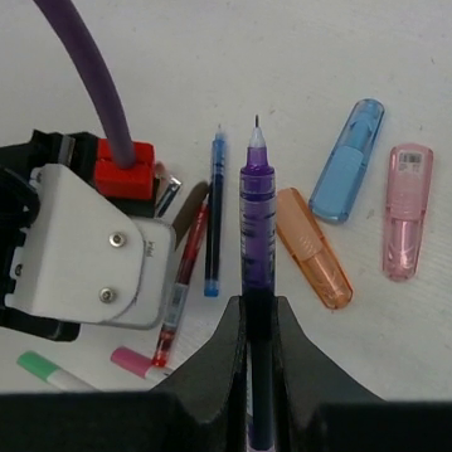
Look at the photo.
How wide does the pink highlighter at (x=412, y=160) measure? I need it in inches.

0.9 inches.

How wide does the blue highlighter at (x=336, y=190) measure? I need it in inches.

1.0 inches.

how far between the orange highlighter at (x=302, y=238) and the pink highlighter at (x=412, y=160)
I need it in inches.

3.3 inches.

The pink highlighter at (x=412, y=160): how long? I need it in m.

0.086 metres.

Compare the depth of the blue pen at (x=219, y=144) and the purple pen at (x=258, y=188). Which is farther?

The blue pen.

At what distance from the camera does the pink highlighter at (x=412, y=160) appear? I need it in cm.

30.8 centimetres.

